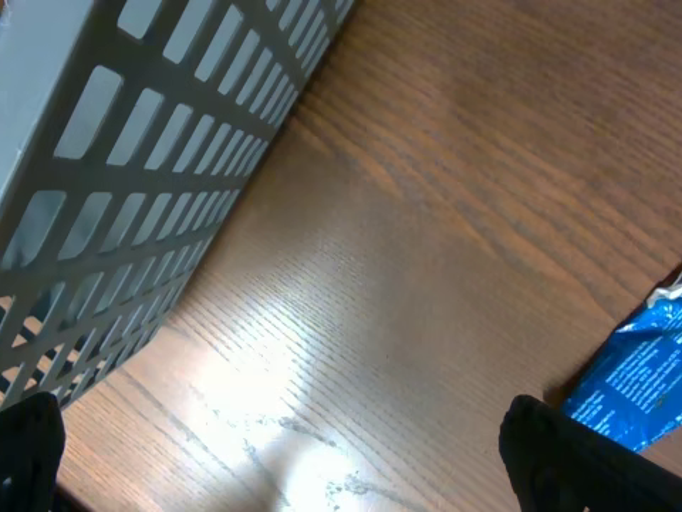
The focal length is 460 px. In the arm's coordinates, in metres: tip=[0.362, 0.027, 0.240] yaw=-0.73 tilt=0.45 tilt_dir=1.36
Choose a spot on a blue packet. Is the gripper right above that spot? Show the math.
Blue packet: at (659, 371)
Going straight down, the gripper lands at: (356, 279)
Gap right in the image ~ 0.184 m
Gap up in the image ~ -0.045 m
Image right, in the arm's axes = (cos(yaw), sin(yaw)) = (cos(-0.73), sin(-0.73)) = (0.745, -0.667)
Image up, in the arm's axes = (-sin(yaw), cos(yaw)) = (0.667, 0.745)
Move = gap right * image right + gap up * image up = 0.184 * (0.745, -0.667) + (-0.045) * (0.667, 0.745) = (0.107, -0.156) m
Goal = tip + move = (0.362, 0.027) + (0.107, -0.156) = (0.469, -0.129) m
Length of the move = sqrt(0.107**2 + (-0.156)**2) = 0.189 m
Lined up (within 0.02 m)? 0.189 >= 0.02, so no
